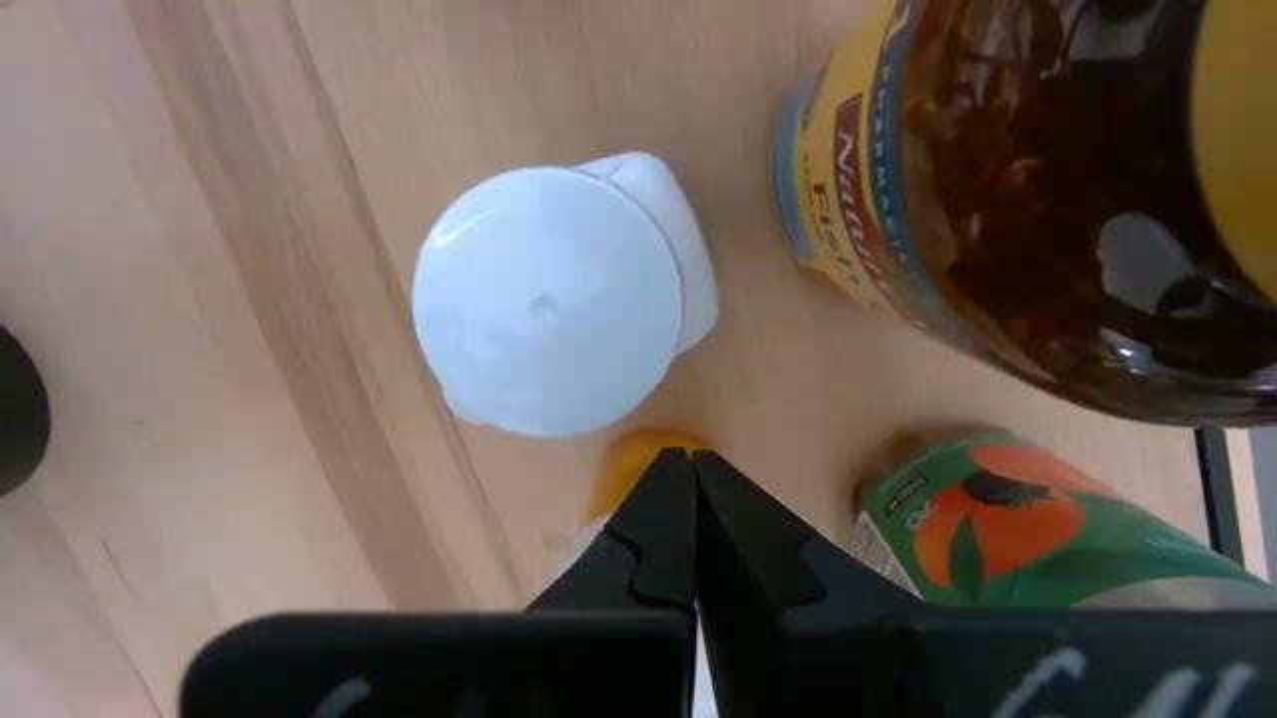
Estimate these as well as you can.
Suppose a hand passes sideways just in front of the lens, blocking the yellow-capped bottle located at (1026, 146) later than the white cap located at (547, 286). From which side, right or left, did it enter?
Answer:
left
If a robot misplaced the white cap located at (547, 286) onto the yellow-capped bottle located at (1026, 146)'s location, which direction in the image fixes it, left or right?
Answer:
left
